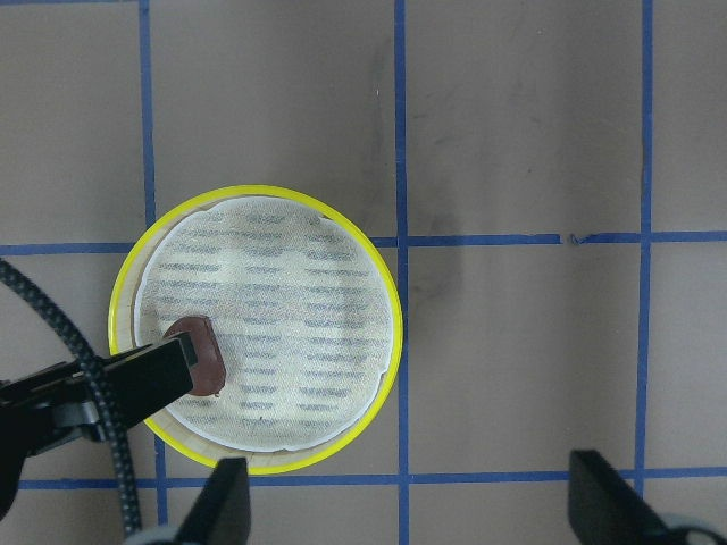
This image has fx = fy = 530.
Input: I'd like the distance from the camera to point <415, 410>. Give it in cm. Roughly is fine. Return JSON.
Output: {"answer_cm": 52}
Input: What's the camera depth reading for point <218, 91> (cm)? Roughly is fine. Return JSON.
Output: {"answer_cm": 50}
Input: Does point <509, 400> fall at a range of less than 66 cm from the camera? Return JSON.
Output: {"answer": true}
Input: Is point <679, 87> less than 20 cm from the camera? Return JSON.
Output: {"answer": false}
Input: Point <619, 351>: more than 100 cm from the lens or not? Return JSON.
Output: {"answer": false}
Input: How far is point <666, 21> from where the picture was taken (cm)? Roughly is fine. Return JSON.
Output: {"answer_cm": 50}
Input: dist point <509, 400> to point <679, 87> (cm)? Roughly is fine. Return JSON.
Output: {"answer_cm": 35}
